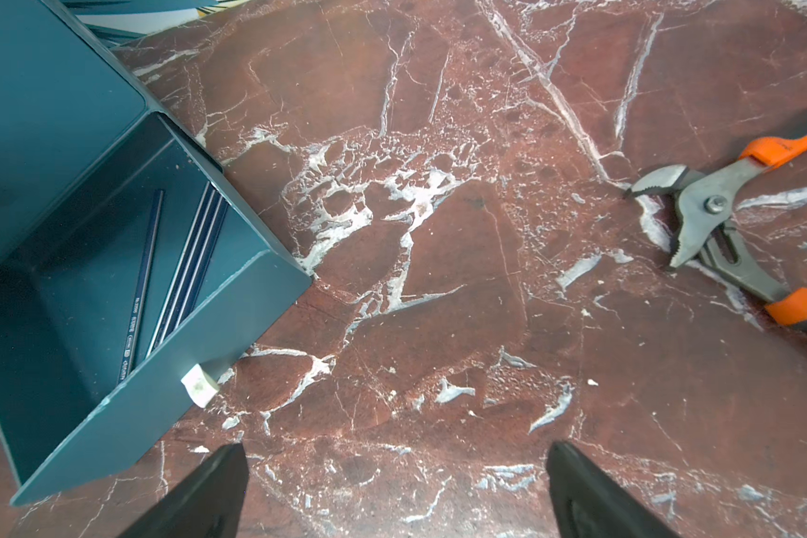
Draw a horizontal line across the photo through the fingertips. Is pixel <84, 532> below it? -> yes
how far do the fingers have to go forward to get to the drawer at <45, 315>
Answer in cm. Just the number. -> 15.7
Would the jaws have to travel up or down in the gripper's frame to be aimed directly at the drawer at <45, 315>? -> down
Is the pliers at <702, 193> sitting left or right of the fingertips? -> right
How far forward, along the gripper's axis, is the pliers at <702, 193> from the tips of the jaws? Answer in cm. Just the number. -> 14.1
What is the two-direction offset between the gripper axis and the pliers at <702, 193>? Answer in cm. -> right 19.3, then up 4.3
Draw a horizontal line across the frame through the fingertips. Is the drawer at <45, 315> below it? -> no
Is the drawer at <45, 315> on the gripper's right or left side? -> left
